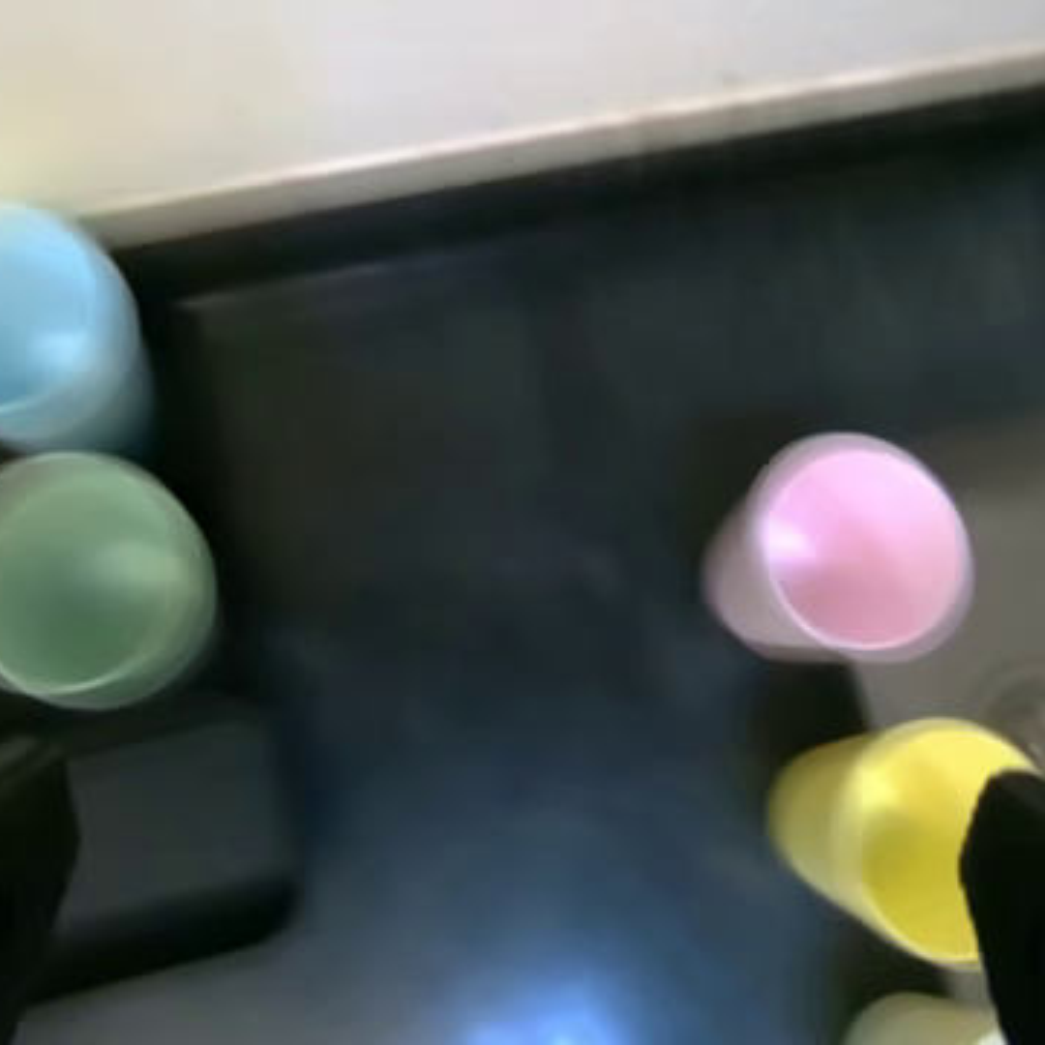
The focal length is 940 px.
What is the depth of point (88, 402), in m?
0.318
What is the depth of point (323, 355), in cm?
42.6
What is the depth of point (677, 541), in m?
0.423
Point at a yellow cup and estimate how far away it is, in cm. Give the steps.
Location: (875, 799)
Endpoints: (863, 920), (916, 721)
Span in the image = √((916 - 863)² + (920 - 721)²) = 206 px
True span ≈ 7.0 cm
Depth = focal length × true span / span in the image = 940 × 7.0 / 206 = 31.9 cm
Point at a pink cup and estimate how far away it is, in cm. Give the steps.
Location: (834, 564)
Endpoints: (838, 433), (838, 657)
Span in the image = 657 - 433 = 224 px
True span ≈ 8.3 cm
Depth = focal length × true span / span in the image = 940 × 8.3 / 224 = 34.8 cm
